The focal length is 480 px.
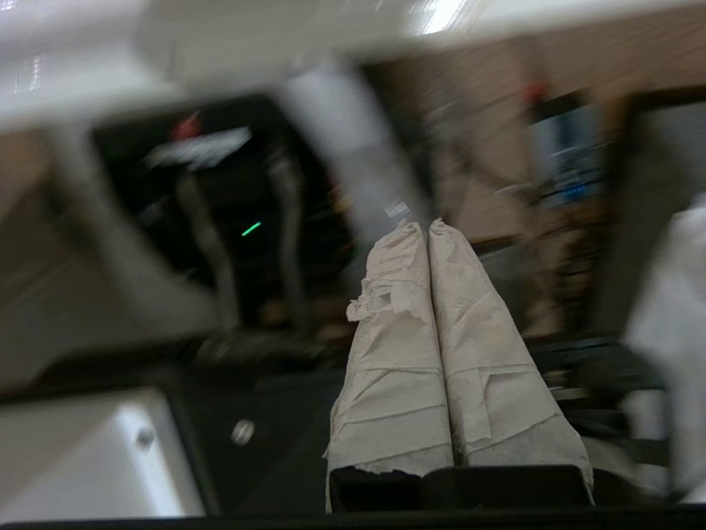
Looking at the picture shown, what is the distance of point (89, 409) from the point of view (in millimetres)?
309

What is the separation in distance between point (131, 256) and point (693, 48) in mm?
970

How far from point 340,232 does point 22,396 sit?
45.2 cm

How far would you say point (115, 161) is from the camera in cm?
68.8

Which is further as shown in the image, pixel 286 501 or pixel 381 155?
pixel 381 155

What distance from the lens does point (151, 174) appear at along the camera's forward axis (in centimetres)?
69.3

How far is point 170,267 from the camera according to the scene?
79.0cm

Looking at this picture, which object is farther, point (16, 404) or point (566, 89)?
point (566, 89)

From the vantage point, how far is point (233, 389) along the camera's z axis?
289 mm

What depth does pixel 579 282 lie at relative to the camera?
0.981m

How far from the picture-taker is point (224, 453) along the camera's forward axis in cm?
30.6

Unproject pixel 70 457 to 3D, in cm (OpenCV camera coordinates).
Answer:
(-15.7, 10.8, 27.4)

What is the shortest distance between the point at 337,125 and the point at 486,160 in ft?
1.340

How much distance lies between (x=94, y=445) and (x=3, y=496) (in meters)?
0.045

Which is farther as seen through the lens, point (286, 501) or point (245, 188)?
point (245, 188)

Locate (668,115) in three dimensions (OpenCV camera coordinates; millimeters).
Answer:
(498, -236, 707)

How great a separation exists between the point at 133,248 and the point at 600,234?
2.838 feet

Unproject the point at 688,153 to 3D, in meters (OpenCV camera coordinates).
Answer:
(0.494, -0.164, 0.657)

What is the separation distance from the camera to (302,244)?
73.2cm

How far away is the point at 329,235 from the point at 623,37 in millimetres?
568

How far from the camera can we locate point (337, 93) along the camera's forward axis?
22.33 inches
